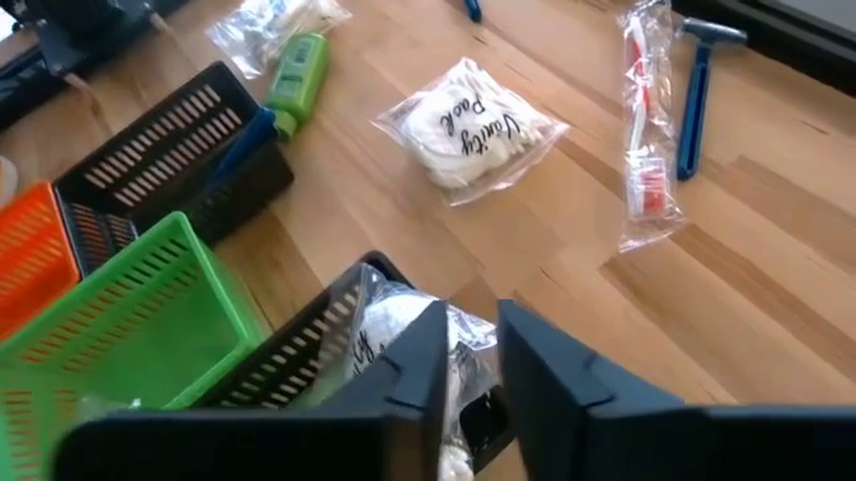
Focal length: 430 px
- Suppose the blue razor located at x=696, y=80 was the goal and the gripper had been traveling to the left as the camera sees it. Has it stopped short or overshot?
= overshot
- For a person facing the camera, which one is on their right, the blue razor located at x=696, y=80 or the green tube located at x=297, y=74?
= the green tube
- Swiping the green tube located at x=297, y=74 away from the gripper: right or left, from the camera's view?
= left
